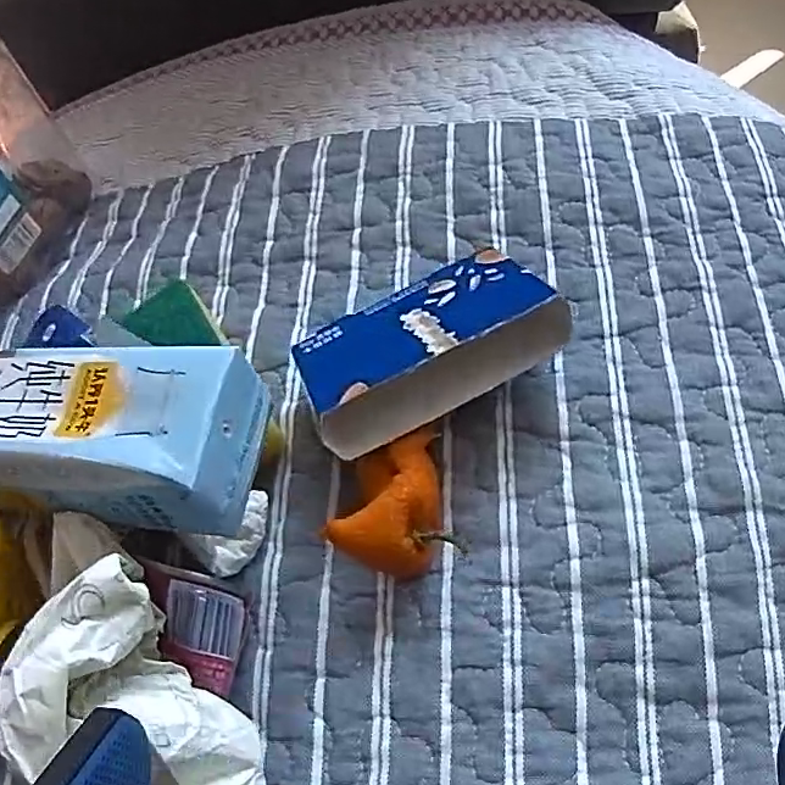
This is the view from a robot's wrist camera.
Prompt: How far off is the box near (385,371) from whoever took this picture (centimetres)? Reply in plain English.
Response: 24.3 cm, roughly.

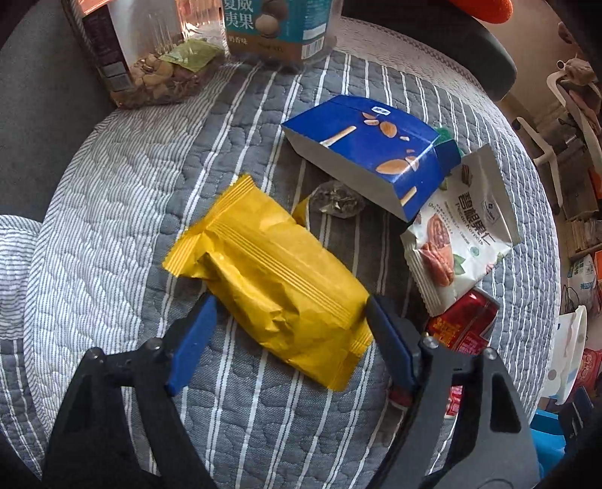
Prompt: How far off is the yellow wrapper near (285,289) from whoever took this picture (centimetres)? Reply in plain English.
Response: 10.7 cm, roughly.

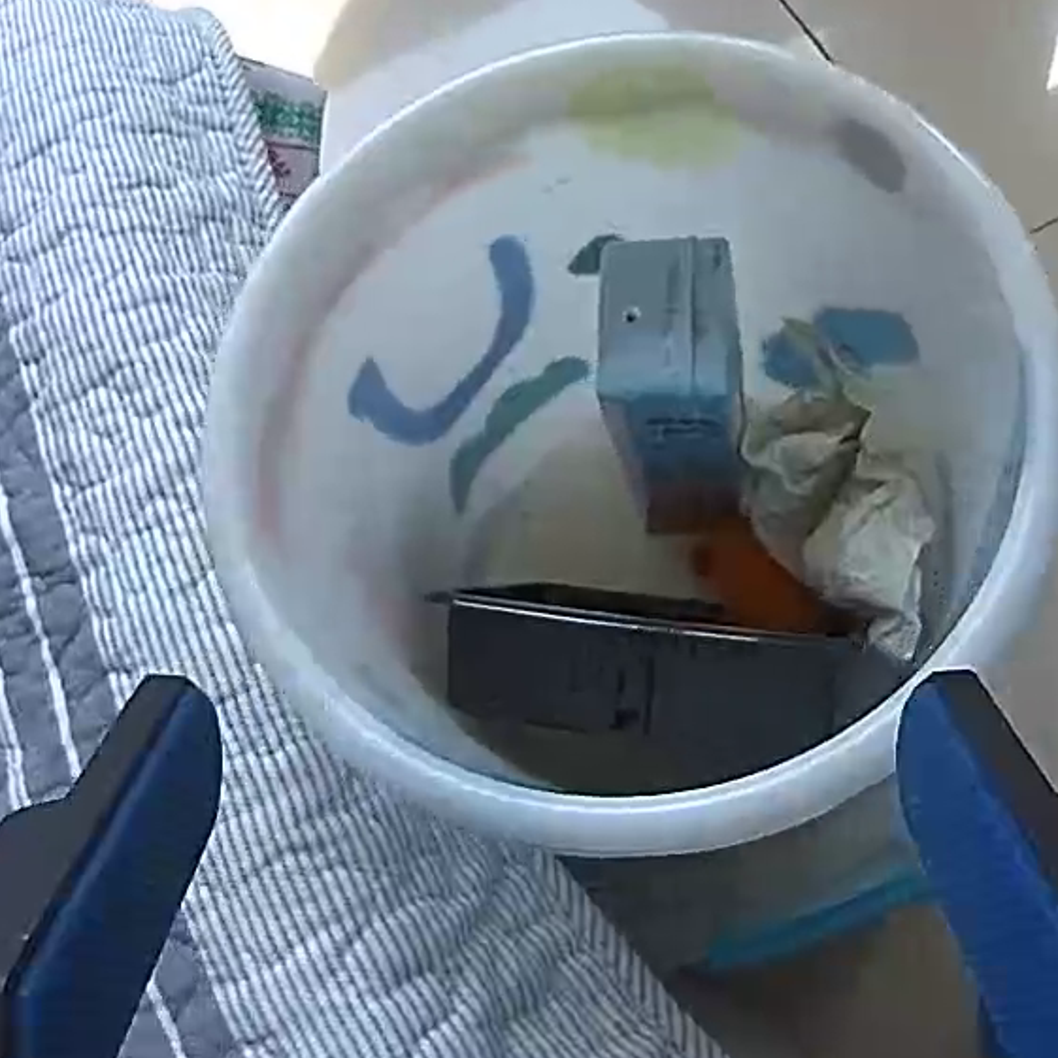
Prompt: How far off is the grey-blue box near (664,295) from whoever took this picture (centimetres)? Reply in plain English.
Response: 31.4 cm, roughly.

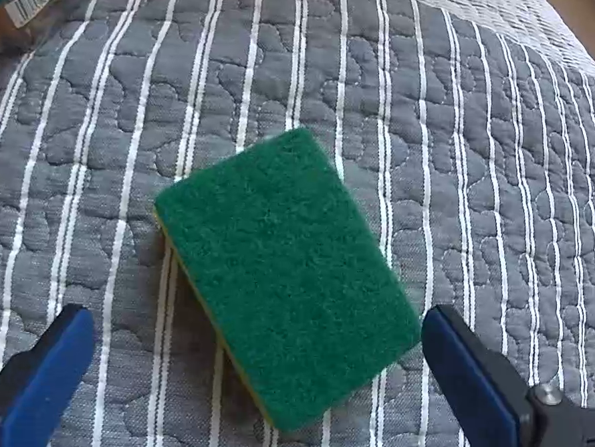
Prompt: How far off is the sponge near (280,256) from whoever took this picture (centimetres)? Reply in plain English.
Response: 12.6 cm, roughly.

